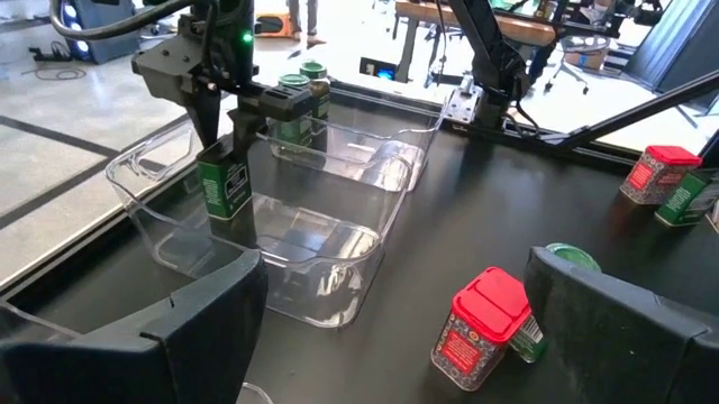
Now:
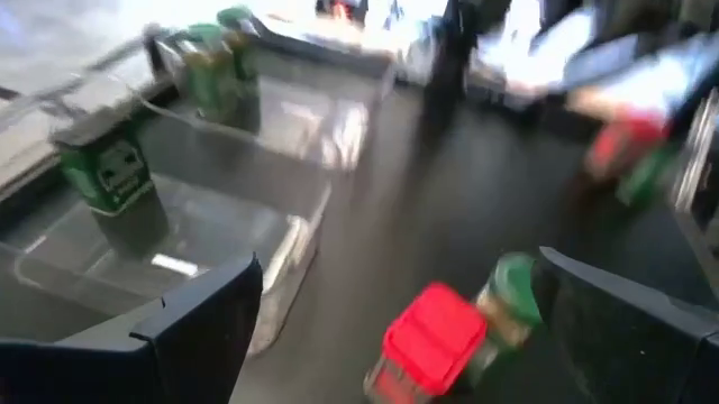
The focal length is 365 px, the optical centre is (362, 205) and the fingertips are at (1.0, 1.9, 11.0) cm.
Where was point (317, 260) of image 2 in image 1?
[385, 260]
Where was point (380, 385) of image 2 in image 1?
[447, 346]
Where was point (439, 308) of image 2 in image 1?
[497, 283]
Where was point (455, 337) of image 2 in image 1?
[511, 305]
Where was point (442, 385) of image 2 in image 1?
[502, 337]
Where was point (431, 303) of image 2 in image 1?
[490, 279]
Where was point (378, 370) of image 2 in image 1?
[445, 334]
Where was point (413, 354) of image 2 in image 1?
[478, 313]
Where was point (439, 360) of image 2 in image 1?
[500, 319]
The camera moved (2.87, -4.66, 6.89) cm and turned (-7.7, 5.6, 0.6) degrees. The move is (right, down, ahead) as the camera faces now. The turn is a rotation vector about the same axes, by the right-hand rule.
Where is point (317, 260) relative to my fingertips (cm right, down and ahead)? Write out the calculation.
Same point in image 1: (385, 260)
Lens distortion: small
With the camera's turn undone = (385, 260) rotated by (7.7, -5.6, -0.6) degrees = (349, 210)
Disparity in y = 210 - 260 = -50 px
Pixels from centre = 210 - 205 = 5 px
Depth = (focal length · move down - pixels from centre · move ahead) / disparity = (365 · (-4.66) - 5 · 6.89) / (-50) = (-1700.9 - 34.45) / (-50) = -1735.35 / (-50) = 34.7 cm
Right of the camera = (x - centre x) · depth / focal length = (317 - 362) · 34.7 / 365 = -4.3 cm
Down from the camera = (y - centre y) · depth / focal length = (260 - 205) · 34.7 / 365 = 5.2 cm
From the fingertips = (right, down, depth) - fingertips = (-4.3, 5.2, 34.7) - (1.0, 1.9, 11.0) = (-5.3, 3.3, 23.7) cm
Is that point where the fingertips would close? no
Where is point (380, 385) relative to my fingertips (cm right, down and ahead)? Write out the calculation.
Same point in image 1: (447, 346)
Lens distortion: small
With the camera's turn undone = (447, 346) rotated by (7.7, -5.6, -0.6) degrees = (409, 290)
Disparity in y = 290 - 385 = -95 px
Pixels from centre = 290 - 205 = 85 px
Depth = (focal length · move down - pixels from centre · move ahead) / disparity = (365 · (-4.66) - 85 · 6.89) / (-95) = (-1700.9 - 585.65) / (-95) = -2286.55 / (-95) = 24.1 cm
Right of the camera = (x - centre x) · depth / focal length = (380 - 362) · 24.1 / 365 = 1.2 cm
Down from the camera = (y - centre y) · depth / focal length = (385 - 205) · 24.1 / 365 = 11.9 cm
From the fingertips = (right, down, depth) - fingertips = (1.2, 11.9, 24.1) - (1.0, 1.9, 11.0) = (0.2, 10.0, 13.1) cm
Is that point where the fingertips would close? no
